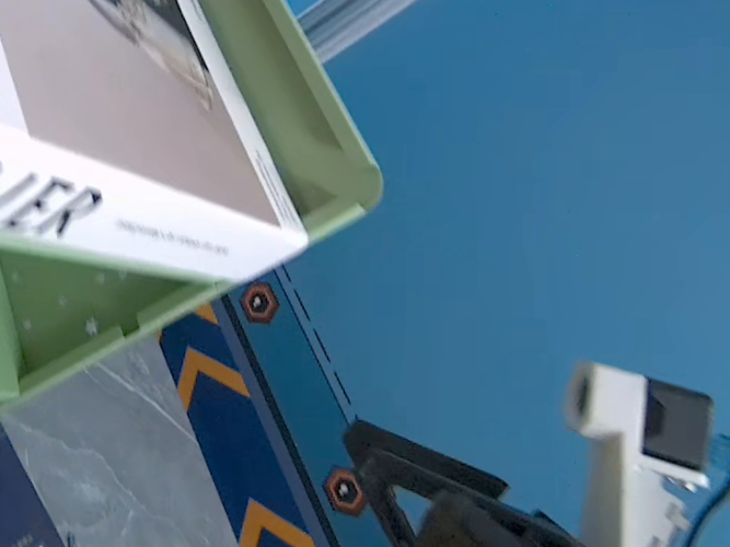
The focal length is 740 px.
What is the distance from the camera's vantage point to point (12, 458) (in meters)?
0.540

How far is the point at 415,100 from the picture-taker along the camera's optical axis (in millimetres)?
850

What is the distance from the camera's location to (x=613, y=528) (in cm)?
40.4

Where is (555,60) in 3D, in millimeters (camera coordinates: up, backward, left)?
(198, -817, -171)

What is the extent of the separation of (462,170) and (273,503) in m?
0.392

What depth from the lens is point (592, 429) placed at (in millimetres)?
411

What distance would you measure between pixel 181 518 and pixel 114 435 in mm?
101

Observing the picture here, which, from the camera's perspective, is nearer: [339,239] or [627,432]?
[627,432]

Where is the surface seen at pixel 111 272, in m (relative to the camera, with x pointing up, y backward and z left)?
(-0.004, -0.414, 0.141)

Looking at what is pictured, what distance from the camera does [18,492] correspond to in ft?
1.739

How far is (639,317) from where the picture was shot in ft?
2.637

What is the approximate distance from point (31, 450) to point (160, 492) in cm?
17.5

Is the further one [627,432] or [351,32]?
[351,32]

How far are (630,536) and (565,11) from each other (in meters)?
0.540

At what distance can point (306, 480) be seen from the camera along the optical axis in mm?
876

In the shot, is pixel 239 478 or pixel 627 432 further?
pixel 239 478

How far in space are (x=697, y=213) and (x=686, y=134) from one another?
2.57 inches

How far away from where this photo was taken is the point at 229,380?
0.900 meters

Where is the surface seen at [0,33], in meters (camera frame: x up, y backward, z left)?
(0.062, -0.187, 0.100)

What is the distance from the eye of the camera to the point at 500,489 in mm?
459

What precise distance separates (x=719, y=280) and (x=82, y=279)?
22.34 inches
